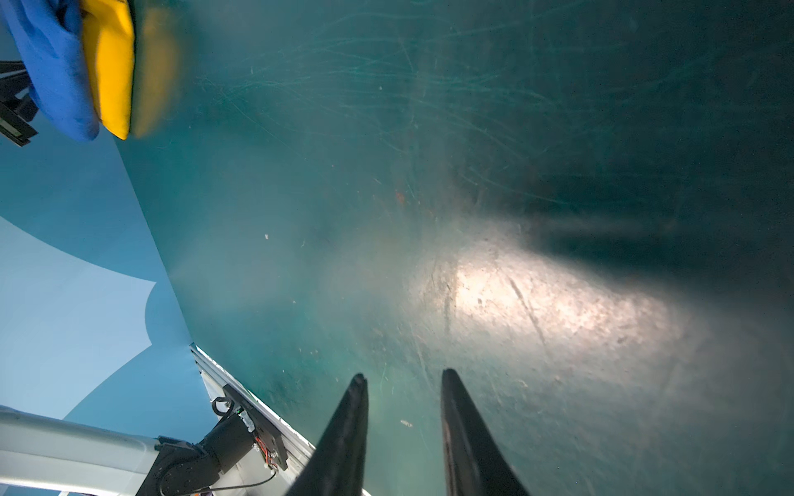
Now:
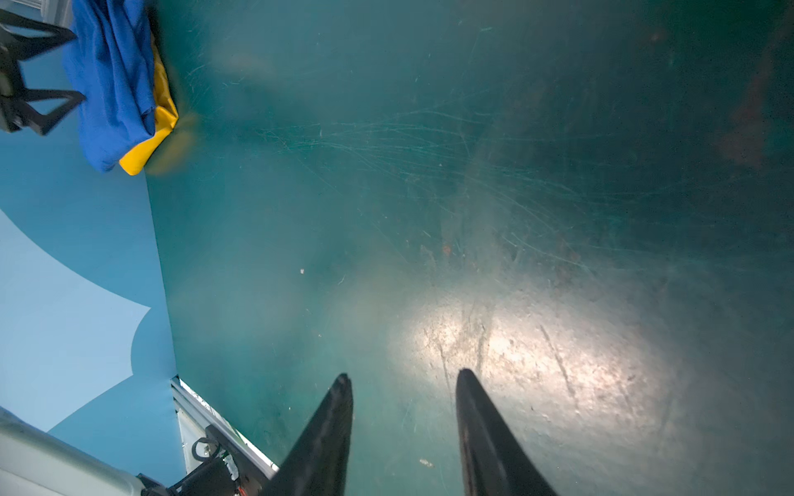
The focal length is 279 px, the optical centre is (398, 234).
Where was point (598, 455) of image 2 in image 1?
[581, 423]
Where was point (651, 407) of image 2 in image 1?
[646, 373]
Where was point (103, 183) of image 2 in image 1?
[75, 162]
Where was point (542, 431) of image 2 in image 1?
[518, 397]
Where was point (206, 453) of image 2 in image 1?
[226, 408]
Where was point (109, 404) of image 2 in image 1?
[136, 372]
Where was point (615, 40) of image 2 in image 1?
out of view
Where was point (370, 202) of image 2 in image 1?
[314, 149]
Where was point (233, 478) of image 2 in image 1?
[250, 430]
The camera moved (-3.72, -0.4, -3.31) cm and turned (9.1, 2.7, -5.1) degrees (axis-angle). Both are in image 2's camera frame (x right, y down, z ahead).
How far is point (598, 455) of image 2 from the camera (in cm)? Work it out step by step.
Same point in image 1: (581, 423)
Lens distortion: small, but non-square pixels can throw off triangulation
Estimated depth ~ 14.6 cm
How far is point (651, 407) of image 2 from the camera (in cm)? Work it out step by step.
Same point in image 1: (646, 373)
Lens distortion: small, but non-square pixels can throw off triangulation
Estimated depth ~ 13.1 cm
